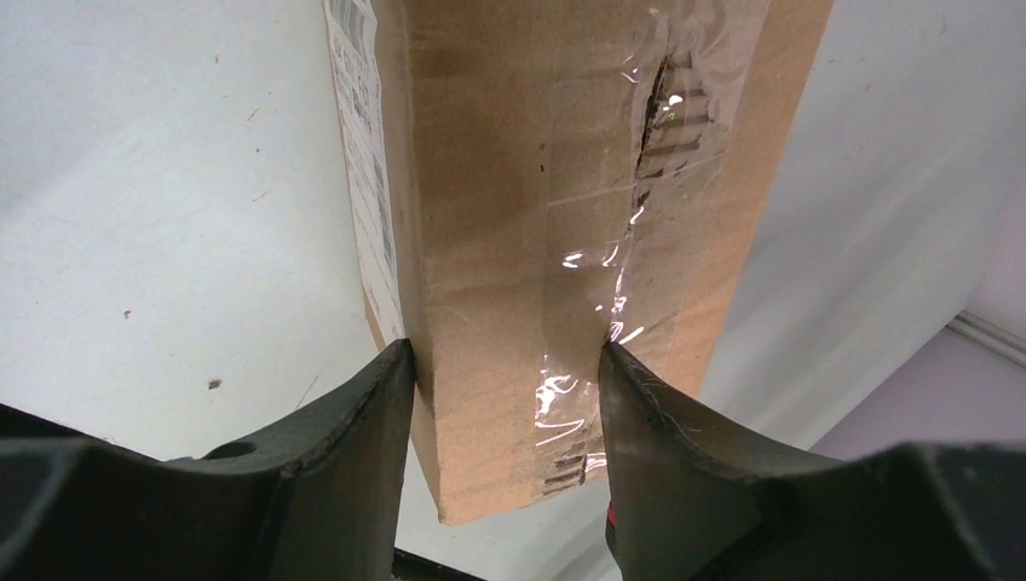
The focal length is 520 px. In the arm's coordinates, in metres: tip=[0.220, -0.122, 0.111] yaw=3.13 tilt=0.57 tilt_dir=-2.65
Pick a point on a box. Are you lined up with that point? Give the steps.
Box: at (564, 126)
Spot straight below the gripper: (508, 353)
Offset right in the image ~ 0.008 m
Offset up in the image ~ 0.067 m
Image right, in the arm's axes = (cos(yaw), sin(yaw)) = (cos(3.13), sin(3.13)) = (-1.000, 0.012)
Image up, in the arm's axes = (-sin(yaw), cos(yaw)) = (-0.012, -1.000)
Move = offset right * image right + offset up * image up = 0.008 * (-1.000, 0.012) + 0.067 * (-0.012, -1.000) = (-0.009, -0.067) m
New position = tip + move = (0.220, -0.122) + (-0.009, -0.067) = (0.211, -0.189) m
Length of the move = sqrt((-0.009)**2 + (-0.067)**2) = 0.068 m
Lined up (within 0.02 m)? 0.068 >= 0.02, so no
